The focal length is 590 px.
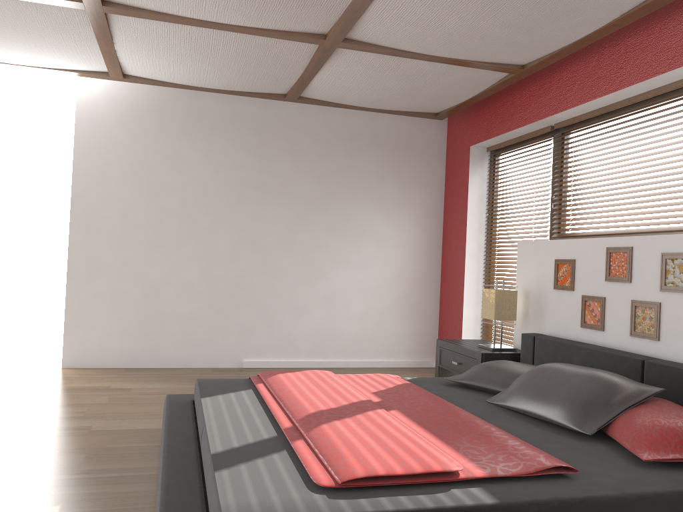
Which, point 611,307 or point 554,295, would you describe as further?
point 554,295

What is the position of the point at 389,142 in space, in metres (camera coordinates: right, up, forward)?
(0.46, 1.10, 5.71)

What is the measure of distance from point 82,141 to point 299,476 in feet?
13.4

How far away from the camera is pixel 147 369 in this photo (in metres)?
5.03

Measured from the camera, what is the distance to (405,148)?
18.9 feet

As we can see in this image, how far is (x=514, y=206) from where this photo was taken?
5067 mm

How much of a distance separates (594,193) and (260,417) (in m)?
2.87

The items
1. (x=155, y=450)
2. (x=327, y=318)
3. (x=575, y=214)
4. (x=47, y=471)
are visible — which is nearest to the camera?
(x=47, y=471)

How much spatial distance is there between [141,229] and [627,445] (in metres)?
4.14

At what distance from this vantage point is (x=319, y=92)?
4.82 m

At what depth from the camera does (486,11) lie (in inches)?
121

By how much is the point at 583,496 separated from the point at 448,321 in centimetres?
389

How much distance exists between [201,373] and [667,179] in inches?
146

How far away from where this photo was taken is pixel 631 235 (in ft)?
11.9

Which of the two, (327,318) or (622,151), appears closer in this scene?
(622,151)

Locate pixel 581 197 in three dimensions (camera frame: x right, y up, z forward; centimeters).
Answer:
(172, 42, 423)

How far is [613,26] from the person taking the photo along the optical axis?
329 cm

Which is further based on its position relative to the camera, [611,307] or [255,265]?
[255,265]

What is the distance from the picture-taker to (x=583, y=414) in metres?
2.43

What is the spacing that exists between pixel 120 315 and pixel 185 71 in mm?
2133

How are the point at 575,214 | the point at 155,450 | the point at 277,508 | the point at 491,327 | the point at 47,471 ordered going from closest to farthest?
the point at 277,508 → the point at 47,471 → the point at 155,450 → the point at 575,214 → the point at 491,327

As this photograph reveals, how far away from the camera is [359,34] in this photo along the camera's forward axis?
3617 mm

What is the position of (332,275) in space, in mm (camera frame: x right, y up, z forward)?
(-85, -178, 5551)
